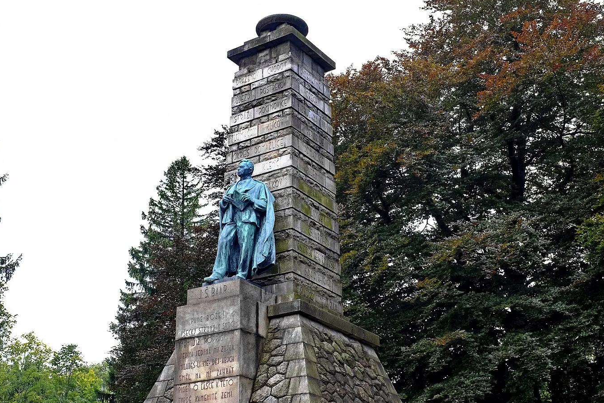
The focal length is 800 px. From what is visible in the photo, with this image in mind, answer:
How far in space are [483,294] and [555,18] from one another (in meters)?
6.66

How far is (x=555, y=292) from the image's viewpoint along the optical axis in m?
16.6

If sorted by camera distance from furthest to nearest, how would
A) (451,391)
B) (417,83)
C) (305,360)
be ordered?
(417,83)
(451,391)
(305,360)

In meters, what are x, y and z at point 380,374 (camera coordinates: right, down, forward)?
(1.22, 2.69, 12.40)

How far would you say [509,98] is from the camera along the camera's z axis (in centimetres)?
1891

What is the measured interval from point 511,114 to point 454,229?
10.1ft

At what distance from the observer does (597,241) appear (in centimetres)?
1596

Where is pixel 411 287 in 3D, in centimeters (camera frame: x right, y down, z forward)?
(252, 198, 1855)

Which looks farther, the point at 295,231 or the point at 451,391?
the point at 451,391

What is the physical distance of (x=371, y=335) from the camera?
12.8 meters

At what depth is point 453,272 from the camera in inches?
711

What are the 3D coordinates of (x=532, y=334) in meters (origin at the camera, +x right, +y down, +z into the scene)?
(4.72, 2.73, 16.52)

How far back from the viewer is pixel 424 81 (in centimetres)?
1986

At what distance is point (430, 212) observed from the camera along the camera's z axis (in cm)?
1978

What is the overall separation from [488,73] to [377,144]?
3.48 m

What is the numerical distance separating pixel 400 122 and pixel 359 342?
8.79 m

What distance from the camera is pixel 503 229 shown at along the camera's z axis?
17.1 meters

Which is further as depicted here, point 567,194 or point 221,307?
point 567,194

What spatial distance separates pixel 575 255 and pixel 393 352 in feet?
14.5

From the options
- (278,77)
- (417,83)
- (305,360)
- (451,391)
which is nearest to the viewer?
(305,360)

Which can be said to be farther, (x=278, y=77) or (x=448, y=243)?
(x=448, y=243)

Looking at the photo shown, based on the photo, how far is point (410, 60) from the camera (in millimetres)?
20796

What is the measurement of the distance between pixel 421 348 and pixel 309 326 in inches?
249
